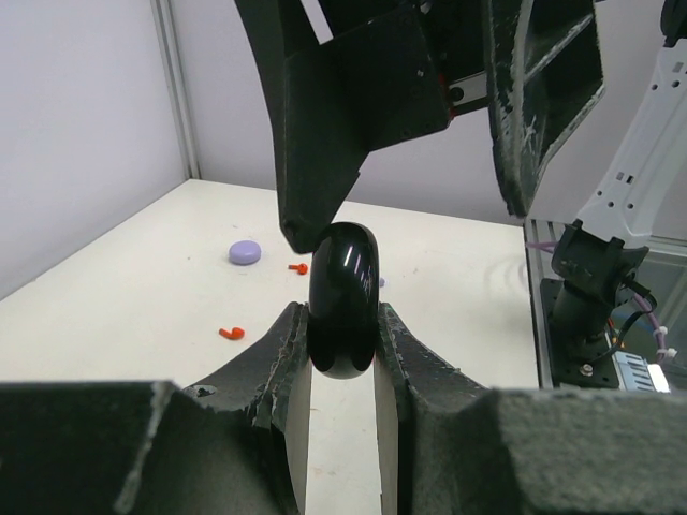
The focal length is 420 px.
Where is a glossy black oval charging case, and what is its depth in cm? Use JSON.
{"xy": [344, 295], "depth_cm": 11.4}
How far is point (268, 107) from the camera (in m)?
0.147
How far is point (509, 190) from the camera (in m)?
0.100
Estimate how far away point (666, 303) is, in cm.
73.0
